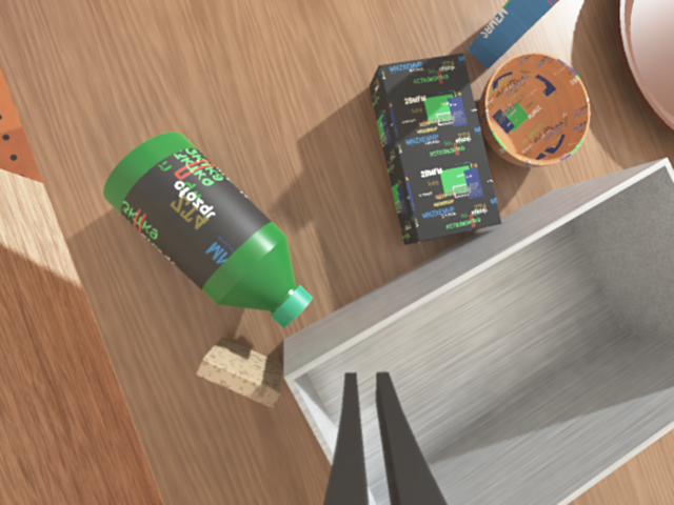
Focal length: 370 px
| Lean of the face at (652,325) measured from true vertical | 0 degrees |
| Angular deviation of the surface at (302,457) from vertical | 90 degrees |
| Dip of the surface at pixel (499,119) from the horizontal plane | 0 degrees |
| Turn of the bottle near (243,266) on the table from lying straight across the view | 44 degrees |
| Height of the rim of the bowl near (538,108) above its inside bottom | 0.03 m |
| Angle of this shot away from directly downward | 8 degrees |
